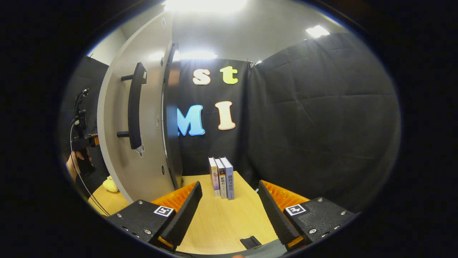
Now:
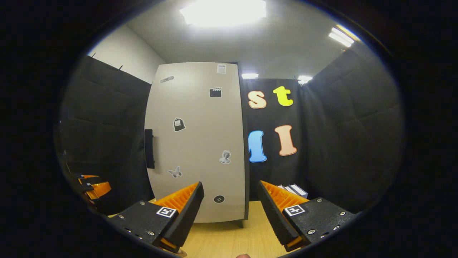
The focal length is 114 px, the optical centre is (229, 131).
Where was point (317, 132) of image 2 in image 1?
[258, 110]
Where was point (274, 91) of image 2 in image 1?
[221, 70]
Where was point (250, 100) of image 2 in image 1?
[194, 77]
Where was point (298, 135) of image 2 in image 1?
[238, 111]
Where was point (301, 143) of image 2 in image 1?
[240, 119]
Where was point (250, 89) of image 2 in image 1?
[197, 67]
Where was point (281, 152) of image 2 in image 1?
[220, 127]
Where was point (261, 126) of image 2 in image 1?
[201, 101]
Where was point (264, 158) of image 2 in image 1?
[202, 131]
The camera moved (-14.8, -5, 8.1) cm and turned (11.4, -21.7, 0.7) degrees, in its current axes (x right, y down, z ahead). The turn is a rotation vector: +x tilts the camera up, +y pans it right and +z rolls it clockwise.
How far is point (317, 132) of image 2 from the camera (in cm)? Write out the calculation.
In image 1: (258, 110)
Lens distortion: too large to triangulate
Estimated depth: about 76.7 cm
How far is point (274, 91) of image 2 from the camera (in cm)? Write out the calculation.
In image 1: (221, 70)
Lens distortion: too large to triangulate
Estimated depth: about 109.1 cm
